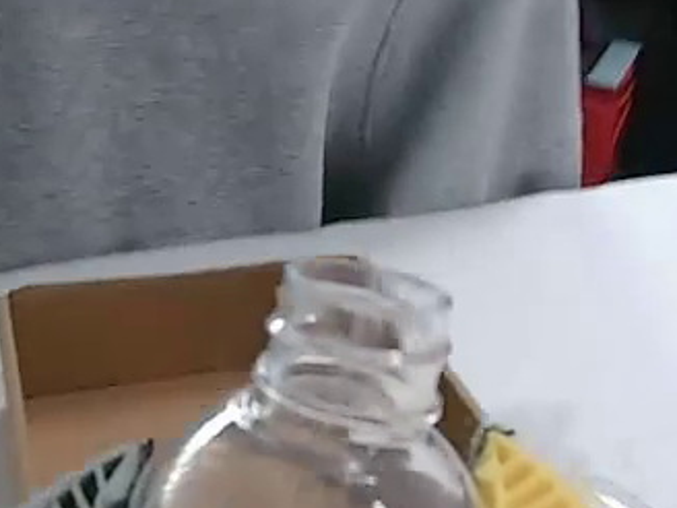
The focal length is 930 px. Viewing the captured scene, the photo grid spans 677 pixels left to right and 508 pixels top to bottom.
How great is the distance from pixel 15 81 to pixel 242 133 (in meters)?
0.121

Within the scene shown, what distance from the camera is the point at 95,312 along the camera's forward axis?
402mm

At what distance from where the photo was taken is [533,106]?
57.8 centimetres

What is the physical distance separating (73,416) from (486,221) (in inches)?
11.22

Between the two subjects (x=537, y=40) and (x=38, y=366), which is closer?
(x=38, y=366)

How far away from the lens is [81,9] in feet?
1.392

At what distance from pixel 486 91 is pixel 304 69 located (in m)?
0.122

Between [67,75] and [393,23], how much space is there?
170 millimetres

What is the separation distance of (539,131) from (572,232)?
68 millimetres

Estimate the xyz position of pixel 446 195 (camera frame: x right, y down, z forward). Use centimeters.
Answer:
(6.6, -3.6, 58.4)

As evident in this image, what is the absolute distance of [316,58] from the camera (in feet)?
1.578

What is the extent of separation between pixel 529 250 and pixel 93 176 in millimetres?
250

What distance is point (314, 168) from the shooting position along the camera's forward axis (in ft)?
1.736

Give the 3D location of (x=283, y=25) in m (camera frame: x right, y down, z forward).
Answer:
(-0.027, -0.112, 0.465)

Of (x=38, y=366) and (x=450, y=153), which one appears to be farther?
(x=450, y=153)

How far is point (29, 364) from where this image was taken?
0.398m

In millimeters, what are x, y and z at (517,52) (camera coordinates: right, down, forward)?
(100, -113, 548)

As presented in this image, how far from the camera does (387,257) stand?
541 mm

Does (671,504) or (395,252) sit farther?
(395,252)

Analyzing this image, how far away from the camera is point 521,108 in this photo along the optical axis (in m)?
0.574

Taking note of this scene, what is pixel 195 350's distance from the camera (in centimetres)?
43.6
